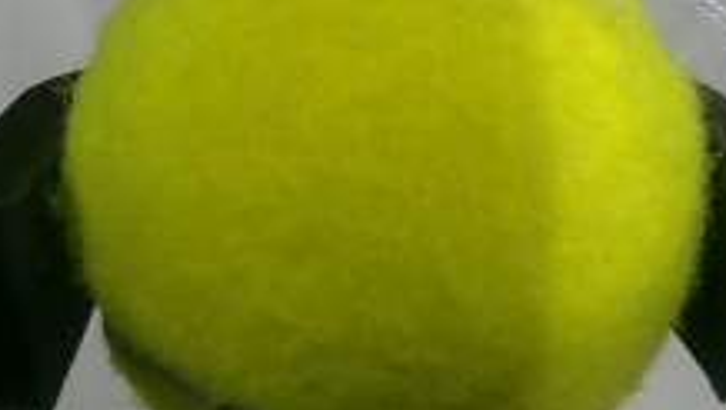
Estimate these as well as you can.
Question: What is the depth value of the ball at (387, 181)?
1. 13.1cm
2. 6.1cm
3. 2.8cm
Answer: 2

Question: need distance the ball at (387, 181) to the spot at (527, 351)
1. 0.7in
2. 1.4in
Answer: 1

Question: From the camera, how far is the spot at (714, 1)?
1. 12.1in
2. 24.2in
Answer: 1

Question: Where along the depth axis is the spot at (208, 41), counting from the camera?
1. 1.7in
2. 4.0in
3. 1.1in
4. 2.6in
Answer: 4

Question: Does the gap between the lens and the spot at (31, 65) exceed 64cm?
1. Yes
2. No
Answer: 2

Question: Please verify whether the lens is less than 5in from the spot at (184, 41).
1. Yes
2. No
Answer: 1

